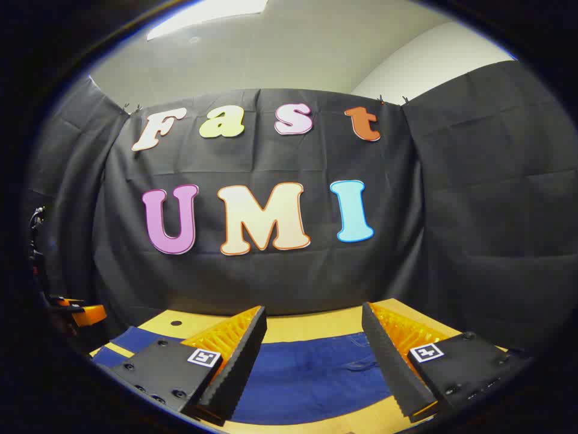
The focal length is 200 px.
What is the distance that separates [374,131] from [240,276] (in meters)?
1.109

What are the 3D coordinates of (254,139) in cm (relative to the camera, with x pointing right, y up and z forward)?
(-15.9, 38.6, 78.3)

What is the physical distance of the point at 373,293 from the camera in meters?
0.752

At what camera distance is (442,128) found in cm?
71.2

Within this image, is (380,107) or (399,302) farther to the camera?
(380,107)

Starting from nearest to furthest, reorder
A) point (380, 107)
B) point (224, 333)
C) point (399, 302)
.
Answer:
point (224, 333), point (399, 302), point (380, 107)

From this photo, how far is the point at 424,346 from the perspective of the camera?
56mm

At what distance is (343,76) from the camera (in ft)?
6.832

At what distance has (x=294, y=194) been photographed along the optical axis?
2.488ft

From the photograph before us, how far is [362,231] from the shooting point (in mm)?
769

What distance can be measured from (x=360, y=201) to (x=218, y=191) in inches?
23.24

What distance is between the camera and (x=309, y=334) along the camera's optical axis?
1.712 feet

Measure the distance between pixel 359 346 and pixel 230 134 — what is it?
1.008 metres

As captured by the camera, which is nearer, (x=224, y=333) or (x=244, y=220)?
(x=224, y=333)

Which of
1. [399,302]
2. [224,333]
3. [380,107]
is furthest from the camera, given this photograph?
[380,107]

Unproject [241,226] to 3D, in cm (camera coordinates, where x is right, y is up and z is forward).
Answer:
(-18.2, -3.9, 71.3)

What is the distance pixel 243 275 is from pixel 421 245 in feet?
2.843

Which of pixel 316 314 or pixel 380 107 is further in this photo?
pixel 380 107

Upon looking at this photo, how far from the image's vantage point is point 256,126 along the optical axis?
0.795 m

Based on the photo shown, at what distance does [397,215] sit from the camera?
2.644ft

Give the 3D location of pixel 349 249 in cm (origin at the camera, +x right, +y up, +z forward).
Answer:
(24.8, -15.2, 75.6)

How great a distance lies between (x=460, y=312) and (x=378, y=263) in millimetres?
583

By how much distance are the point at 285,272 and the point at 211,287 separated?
1.037 feet
